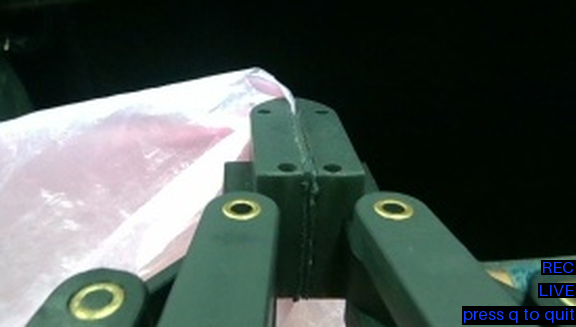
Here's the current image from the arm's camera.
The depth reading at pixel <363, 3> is 1.16 m.
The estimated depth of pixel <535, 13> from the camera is 1.13 m.
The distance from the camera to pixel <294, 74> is 1.27 m.
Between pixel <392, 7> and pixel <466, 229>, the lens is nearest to pixel <392, 7>.
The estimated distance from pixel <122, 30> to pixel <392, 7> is 0.78 m.
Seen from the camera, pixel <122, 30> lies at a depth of 1.30 m.
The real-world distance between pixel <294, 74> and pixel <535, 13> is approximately 0.61 m.
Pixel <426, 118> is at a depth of 1.29 m.
